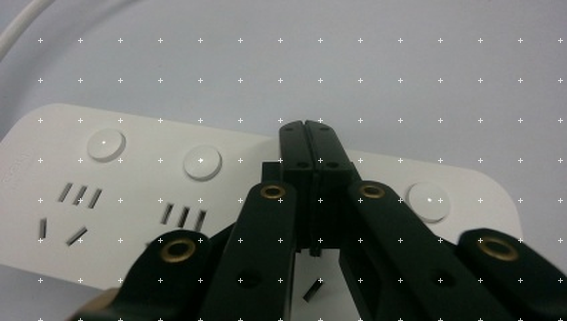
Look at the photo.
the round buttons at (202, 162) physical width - 1.5 cm
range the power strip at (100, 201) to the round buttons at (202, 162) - 4.0 cm
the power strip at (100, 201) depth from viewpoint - 10.8 cm
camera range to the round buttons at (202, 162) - 11.2 cm
